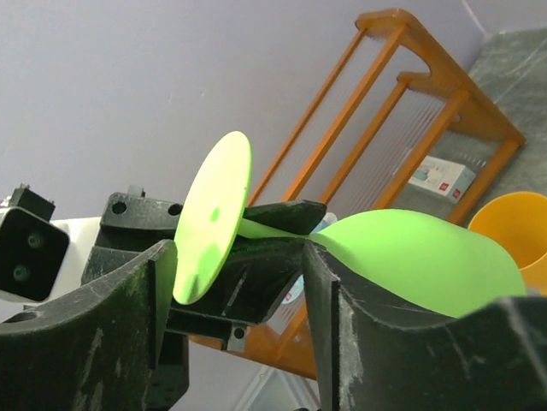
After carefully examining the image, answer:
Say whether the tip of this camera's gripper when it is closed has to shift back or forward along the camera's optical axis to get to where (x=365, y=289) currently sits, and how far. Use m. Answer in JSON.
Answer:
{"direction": "back", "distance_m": 0.054}

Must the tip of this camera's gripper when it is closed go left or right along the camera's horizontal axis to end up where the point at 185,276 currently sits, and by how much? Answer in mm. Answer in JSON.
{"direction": "left", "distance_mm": 24}

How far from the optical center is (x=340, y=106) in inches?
19.76

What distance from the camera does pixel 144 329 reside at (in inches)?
4.31

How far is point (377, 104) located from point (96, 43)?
461 millimetres

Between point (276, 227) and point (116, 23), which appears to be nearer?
point (276, 227)

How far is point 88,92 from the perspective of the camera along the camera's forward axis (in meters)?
0.530

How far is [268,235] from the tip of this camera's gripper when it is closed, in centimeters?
2.0

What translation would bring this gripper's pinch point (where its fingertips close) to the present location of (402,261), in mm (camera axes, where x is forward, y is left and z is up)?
(24, -72, -8)

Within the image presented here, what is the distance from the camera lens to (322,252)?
5.13 inches

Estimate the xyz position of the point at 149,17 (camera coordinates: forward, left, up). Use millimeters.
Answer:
(529, 181, 274)

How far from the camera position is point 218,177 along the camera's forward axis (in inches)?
6.30

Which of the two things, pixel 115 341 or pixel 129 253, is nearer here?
pixel 115 341

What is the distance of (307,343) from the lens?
59.1 centimetres

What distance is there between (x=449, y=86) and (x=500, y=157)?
15.1 centimetres

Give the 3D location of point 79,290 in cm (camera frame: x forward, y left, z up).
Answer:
(9.4, 5.0, -2.2)

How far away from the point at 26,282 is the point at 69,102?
1.398 ft

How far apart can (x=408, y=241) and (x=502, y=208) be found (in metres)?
0.277

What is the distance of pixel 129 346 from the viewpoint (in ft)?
0.315

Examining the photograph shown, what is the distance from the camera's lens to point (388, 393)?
64mm

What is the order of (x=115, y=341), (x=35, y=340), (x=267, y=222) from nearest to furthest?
(x=35, y=340) → (x=115, y=341) → (x=267, y=222)

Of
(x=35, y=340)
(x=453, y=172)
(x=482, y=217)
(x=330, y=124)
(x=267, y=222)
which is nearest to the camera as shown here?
(x=35, y=340)

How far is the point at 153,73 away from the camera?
1.816 ft

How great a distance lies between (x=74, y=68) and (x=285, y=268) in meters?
0.499

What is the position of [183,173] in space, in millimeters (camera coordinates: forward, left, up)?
(618, 152, 54)

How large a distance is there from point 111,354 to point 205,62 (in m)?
0.561

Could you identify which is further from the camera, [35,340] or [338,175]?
[338,175]
